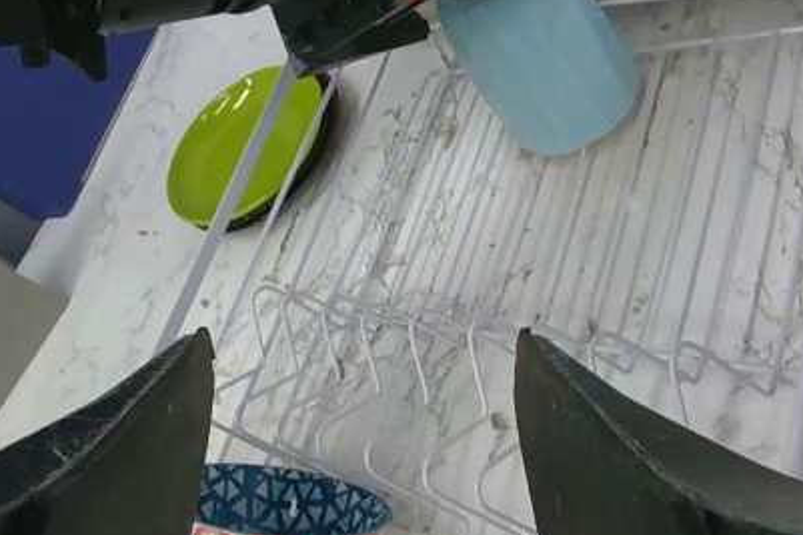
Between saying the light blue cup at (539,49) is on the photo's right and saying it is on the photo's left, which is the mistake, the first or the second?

the second

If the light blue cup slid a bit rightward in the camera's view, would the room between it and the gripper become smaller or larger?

larger

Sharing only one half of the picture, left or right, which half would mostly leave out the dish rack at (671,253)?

left

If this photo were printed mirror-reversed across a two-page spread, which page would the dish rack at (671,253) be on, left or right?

left

